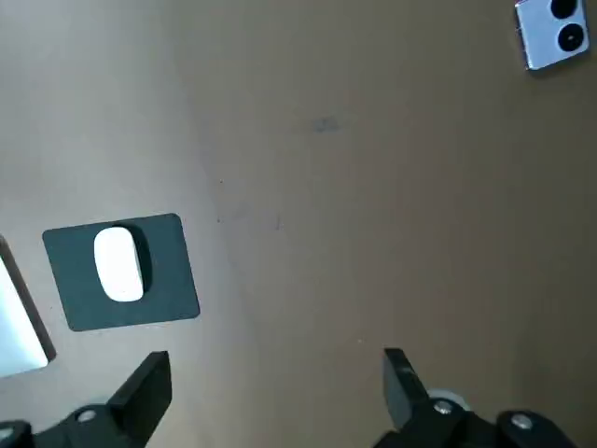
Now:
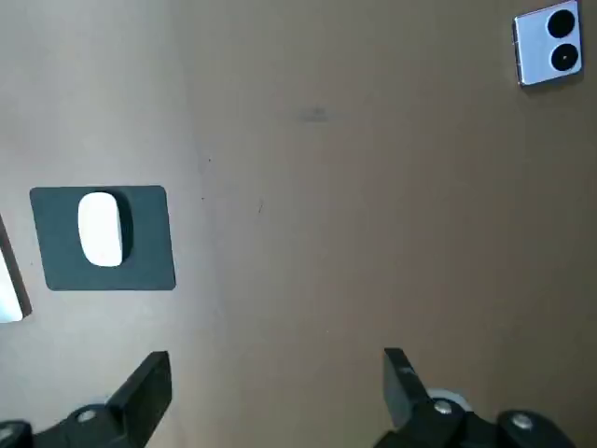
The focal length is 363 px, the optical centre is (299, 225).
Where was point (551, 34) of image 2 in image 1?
[555, 15]
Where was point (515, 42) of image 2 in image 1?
[518, 28]
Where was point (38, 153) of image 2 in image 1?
[47, 194]
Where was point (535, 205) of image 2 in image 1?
[557, 189]
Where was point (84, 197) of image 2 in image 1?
[99, 233]
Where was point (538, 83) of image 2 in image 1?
[546, 67]
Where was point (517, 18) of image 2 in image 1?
[518, 4]
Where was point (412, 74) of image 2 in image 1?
[418, 72]
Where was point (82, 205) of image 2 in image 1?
[97, 242]
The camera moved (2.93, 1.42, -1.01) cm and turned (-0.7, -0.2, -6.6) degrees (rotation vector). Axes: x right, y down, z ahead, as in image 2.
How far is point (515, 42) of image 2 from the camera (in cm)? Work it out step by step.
Same point in image 1: (518, 28)
Lens distortion: small
With the camera's turn undone = (518, 28) rotated by (0.7, 0.2, 6.6) degrees = (543, 49)
Shift in x = 543 − 515 = 28 px
Pixels from centre = 543 − 299 = 244 px
Depth = (focal length × move right − pixels from centre × move ahead) ÷ shift = (363 × 2.93 − 244 × (-1.01)) ÷ 28 = (1063.59 − (-246.44)) ÷ 28 = 1310.03 ÷ 28 = 46.8 cm
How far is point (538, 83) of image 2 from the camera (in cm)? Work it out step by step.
Same point in image 1: (546, 67)
Lens distortion: small
With the camera's turn undone = (546, 67) rotated by (0.7, 0.2, 6.6) degrees = (566, 91)
Shift in x = 566 − 538 = 28 px
Pixels from centre = 566 − 299 = 267 px
Depth = (focal length × move right − pixels from centre × move ahead) ÷ shift = (363 × 2.93 − 267 × (-1.01)) ÷ 28 = (1063.59 − (-269.67)) ÷ 28 = 1333.26 ÷ 28 = 47.6 cm
